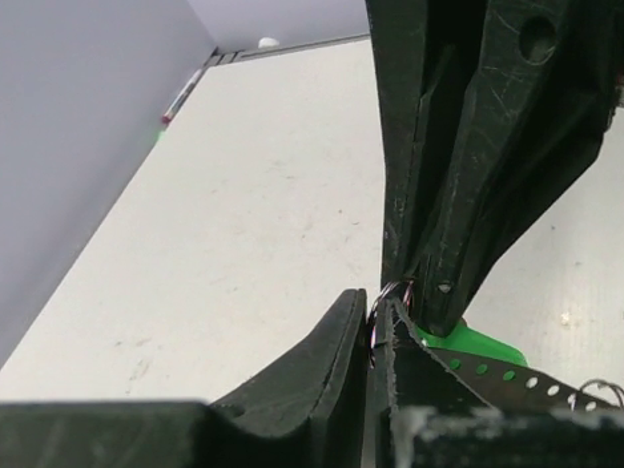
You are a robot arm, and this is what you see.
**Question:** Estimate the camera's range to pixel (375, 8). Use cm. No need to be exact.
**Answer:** 14

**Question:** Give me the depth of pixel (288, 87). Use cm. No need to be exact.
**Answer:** 82

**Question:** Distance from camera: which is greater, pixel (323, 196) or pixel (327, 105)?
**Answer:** pixel (327, 105)

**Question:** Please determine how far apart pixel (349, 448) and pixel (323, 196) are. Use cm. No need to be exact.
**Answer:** 53

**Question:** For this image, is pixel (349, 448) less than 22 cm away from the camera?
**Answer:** Yes.

